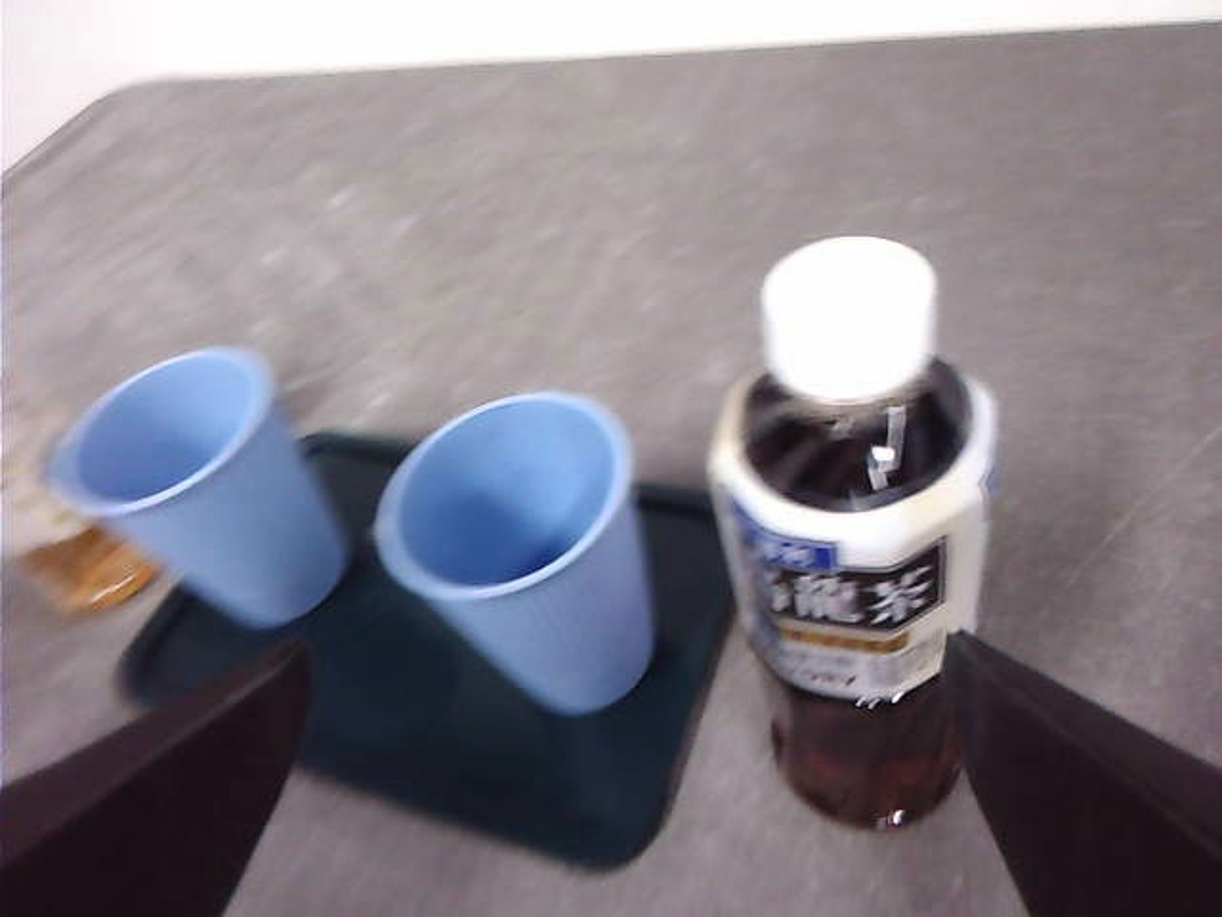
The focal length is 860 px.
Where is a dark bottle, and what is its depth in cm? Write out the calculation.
Location: (858, 556)
Edges: (717, 518), (987, 544)
Apparent size = √((987 − 717)² + (544 − 518)²) = 271 px
True size ≈ 6.1 cm
Depth = focal length × true size ÷ apparent size = 860 × 6.1 ÷ 271 = 19.4 cm
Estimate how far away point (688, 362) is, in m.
0.452
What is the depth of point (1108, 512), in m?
0.345
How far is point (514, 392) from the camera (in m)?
0.465
